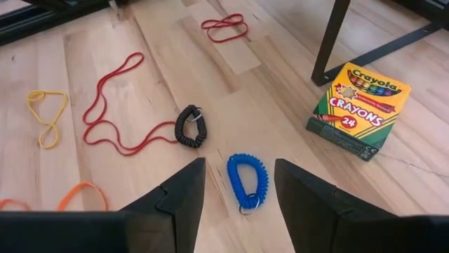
1. need to line the fingers up with the yellow crayon box at <359, 109>, which way, left or right?
My answer: right.
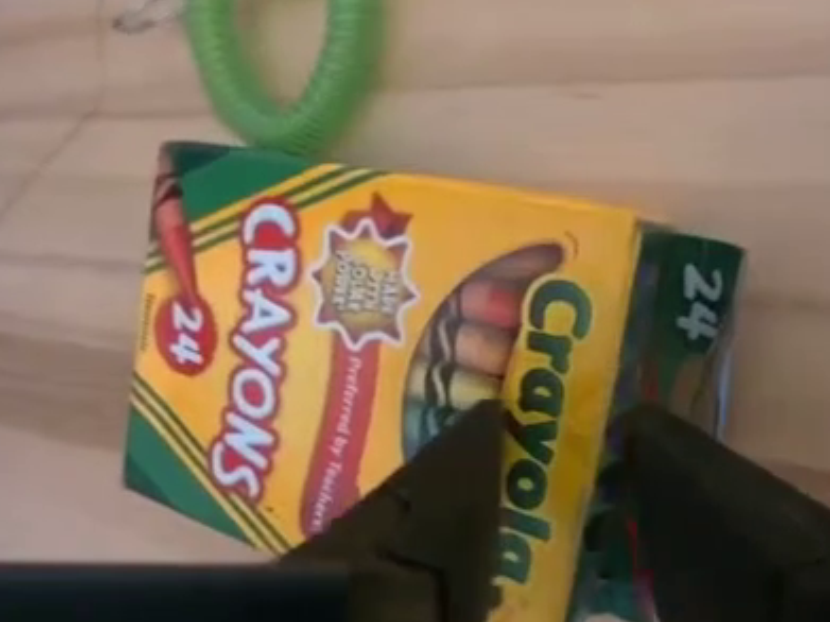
2. need to line the fingers up with the Crayola crayon box at <412, 391>, which way, left or right?
My answer: left.
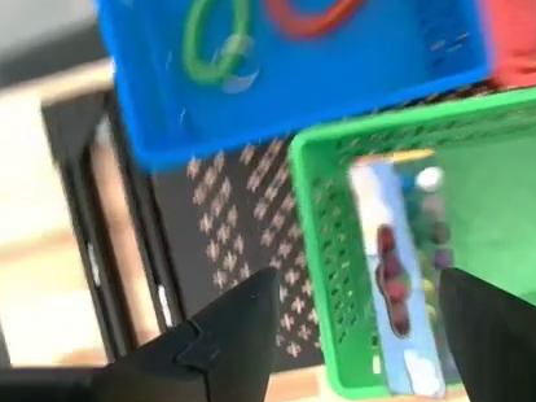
3. need to line the fingers up with the blue basket at <294, 69>, which way, left or right?
My answer: left.
